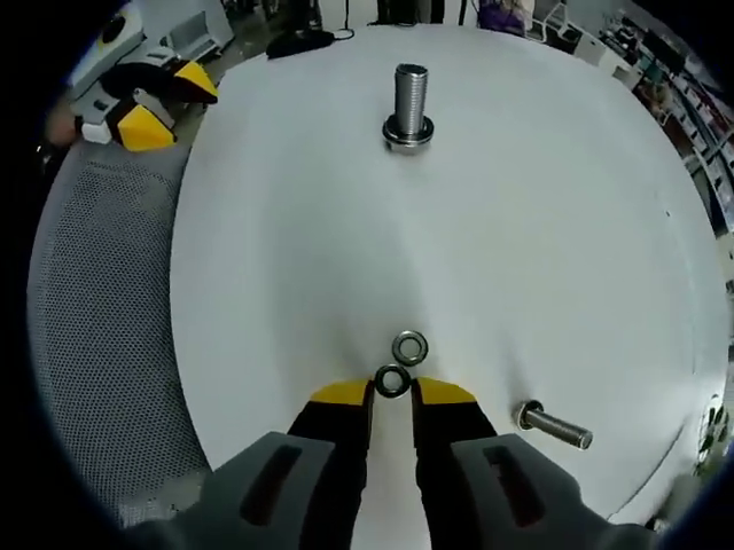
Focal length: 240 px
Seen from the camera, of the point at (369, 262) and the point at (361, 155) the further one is the point at (361, 155).
